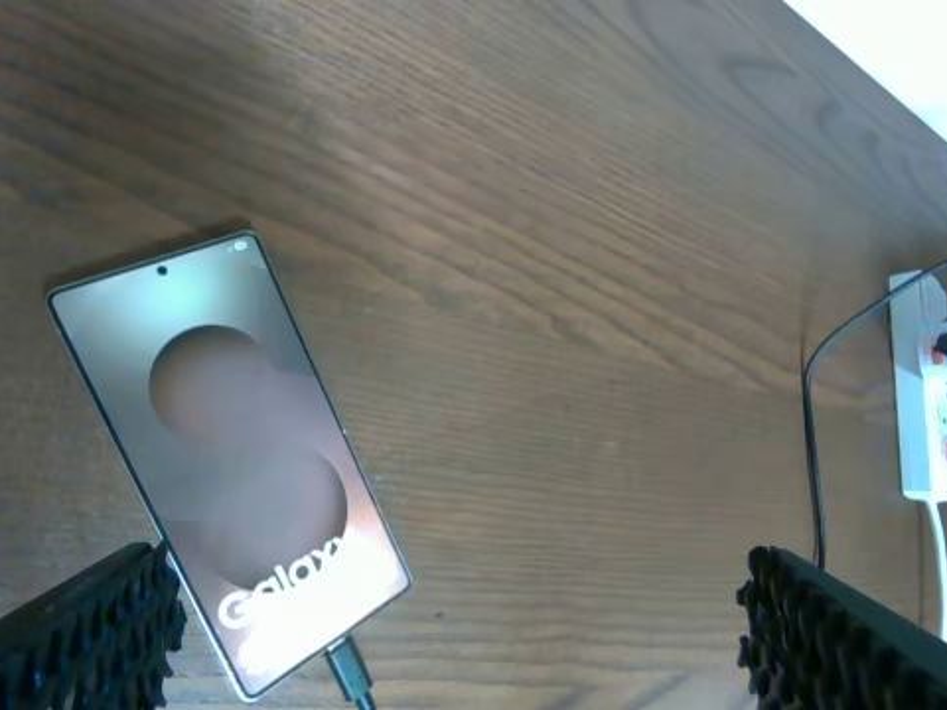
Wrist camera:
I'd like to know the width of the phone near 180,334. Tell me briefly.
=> About 3.0 inches, judging by the image.
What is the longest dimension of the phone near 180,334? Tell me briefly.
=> Maybe 6.3 inches.
